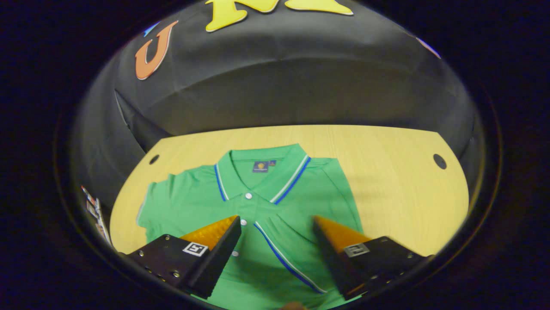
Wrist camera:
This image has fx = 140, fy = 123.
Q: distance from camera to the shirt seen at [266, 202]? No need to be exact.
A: 18 cm
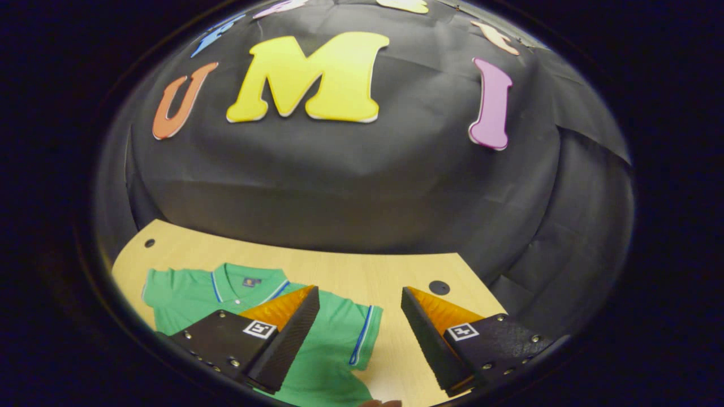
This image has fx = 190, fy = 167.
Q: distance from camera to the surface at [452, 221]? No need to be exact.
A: 49 cm
